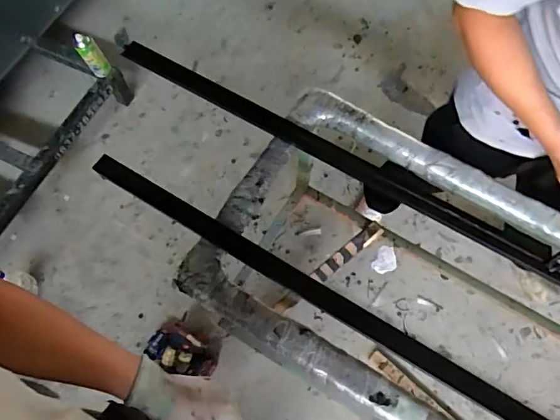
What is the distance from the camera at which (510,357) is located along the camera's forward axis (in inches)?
65.72

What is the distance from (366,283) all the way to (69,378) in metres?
1.28

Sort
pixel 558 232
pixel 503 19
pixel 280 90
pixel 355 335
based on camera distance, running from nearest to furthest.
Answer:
pixel 503 19 < pixel 558 232 < pixel 355 335 < pixel 280 90

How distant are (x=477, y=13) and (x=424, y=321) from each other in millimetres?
1216

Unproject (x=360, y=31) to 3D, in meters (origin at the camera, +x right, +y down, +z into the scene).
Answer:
(0.366, -0.809, 2.164)

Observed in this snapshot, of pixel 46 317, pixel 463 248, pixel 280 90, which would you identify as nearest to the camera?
pixel 46 317

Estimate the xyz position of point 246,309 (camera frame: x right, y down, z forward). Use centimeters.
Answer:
(-6.1, 18.1, 86.7)

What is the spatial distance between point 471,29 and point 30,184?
145.5 cm

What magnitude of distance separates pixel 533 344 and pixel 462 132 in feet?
3.44

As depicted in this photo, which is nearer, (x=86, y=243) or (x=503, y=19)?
(x=503, y=19)

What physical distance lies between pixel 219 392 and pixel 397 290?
1.20 m

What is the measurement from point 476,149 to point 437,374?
48.1 cm

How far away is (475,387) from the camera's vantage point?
82.4 centimetres

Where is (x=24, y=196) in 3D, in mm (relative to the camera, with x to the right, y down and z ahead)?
(-860, -45, 1609)

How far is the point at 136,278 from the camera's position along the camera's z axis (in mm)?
1676

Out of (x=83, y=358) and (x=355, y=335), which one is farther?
(x=355, y=335)

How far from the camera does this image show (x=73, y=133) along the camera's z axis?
5.485 feet

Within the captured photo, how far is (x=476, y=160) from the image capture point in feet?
3.45

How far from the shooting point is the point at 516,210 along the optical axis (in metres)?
0.99

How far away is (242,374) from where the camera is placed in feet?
5.19

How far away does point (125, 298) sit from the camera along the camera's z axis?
165.0cm

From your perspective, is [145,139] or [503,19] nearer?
[503,19]

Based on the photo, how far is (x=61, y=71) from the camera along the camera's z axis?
1922 millimetres
